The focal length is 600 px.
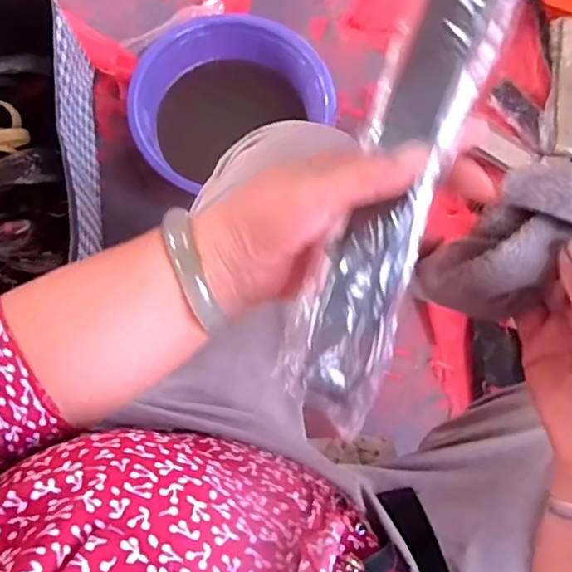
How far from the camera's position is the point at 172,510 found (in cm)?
25.8

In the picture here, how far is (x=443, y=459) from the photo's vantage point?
19.80 inches

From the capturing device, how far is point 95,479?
0.261m

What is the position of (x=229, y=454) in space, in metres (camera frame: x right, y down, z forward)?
(-0.035, 0.098, 0.356)

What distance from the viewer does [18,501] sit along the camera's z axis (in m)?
0.248

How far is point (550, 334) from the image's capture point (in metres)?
0.343

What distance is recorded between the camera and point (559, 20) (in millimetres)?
1080

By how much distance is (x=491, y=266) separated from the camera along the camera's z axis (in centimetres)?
33.6

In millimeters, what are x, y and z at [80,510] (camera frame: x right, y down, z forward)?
(-84, 89, 240)

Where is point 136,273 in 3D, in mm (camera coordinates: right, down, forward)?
(-74, -7, 288)

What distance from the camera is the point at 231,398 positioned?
1.500ft

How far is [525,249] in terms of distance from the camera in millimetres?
326
